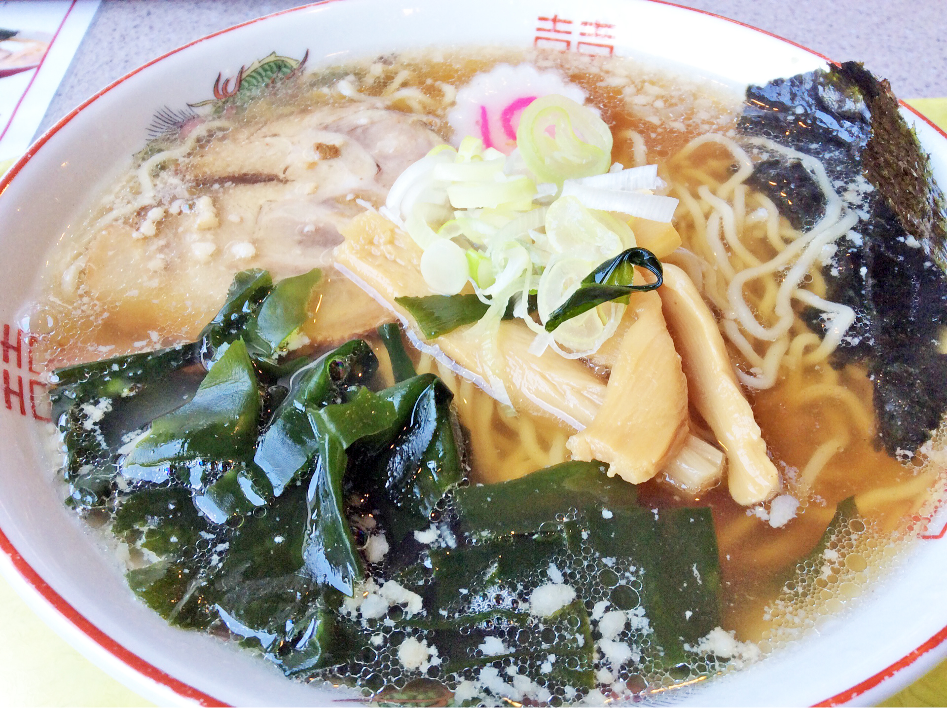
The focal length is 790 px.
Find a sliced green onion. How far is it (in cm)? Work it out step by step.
Pixel: (623, 201)
Edges: (563, 190), (673, 211)
Size in pixels = sqrt((673 - 563)^2 + (211 - 190)^2) = 112 px
Real size ≈ 2.4 cm
Distance = focal length * real size / size in pixels = 790 * 2.4 / 112 = 16.9 cm
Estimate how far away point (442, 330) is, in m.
0.17
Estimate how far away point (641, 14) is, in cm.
22.8
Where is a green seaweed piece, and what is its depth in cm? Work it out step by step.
Pixel: (606, 536)
Edges: (455, 502), (720, 581)
Size in pixels = sqrt((720 - 455)^2 + (581 - 502)^2) = 277 px
Real size ≈ 5.2 cm
Distance = focal length * real size / size in pixels = 790 * 5.2 / 277 = 14.8 cm
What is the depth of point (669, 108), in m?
0.23
